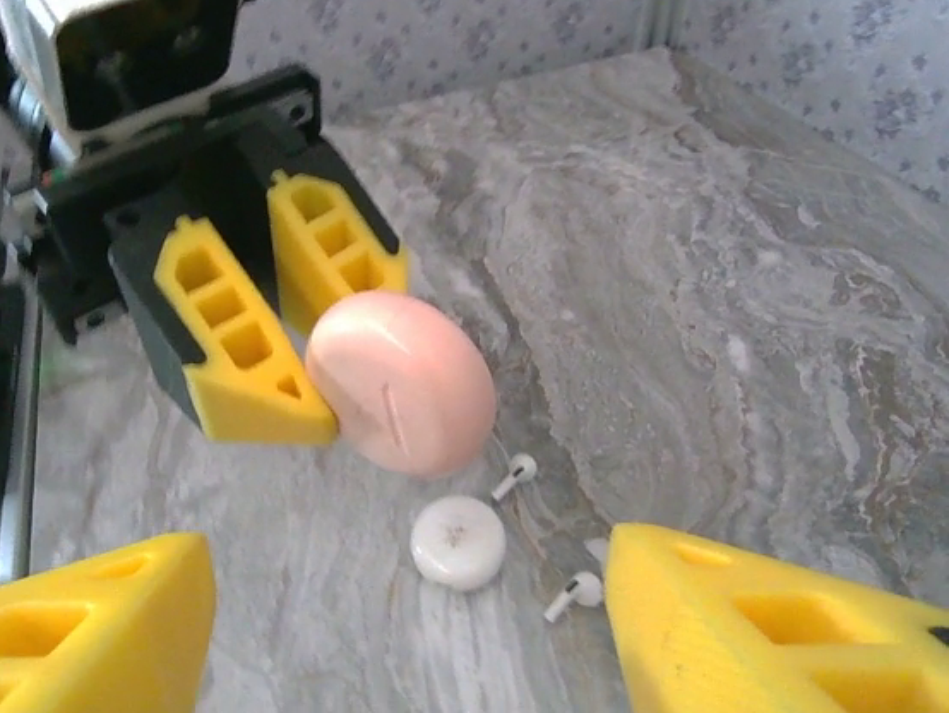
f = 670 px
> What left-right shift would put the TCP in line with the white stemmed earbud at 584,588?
Probably 3.5in to the right.
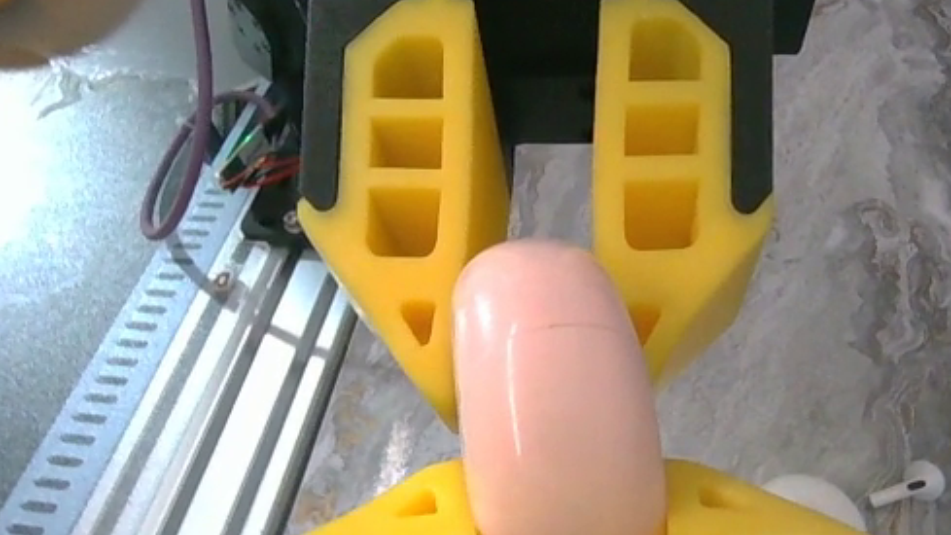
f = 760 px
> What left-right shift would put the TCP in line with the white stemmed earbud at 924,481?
Probably 5.9in to the right.
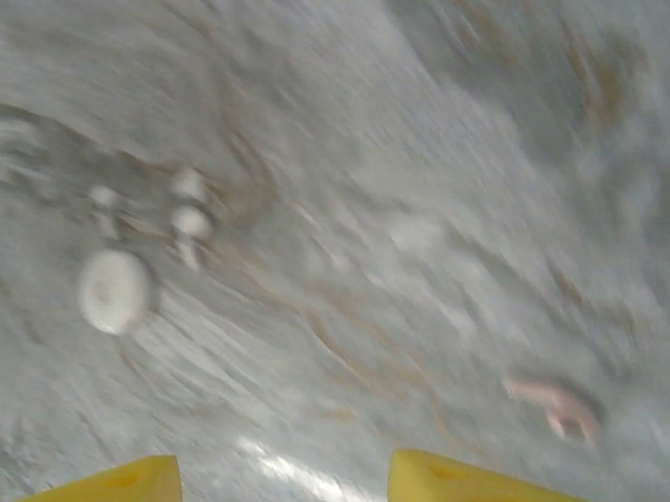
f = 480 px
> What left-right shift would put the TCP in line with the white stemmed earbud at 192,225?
Probably 1.9in to the left.
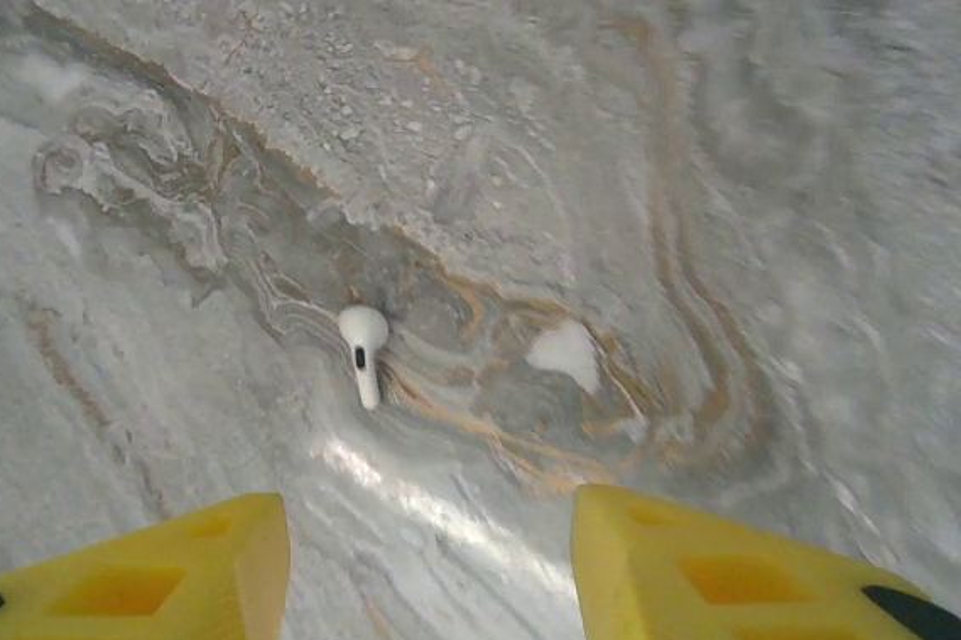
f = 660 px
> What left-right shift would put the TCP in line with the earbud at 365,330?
Probably 0.7in to the left.
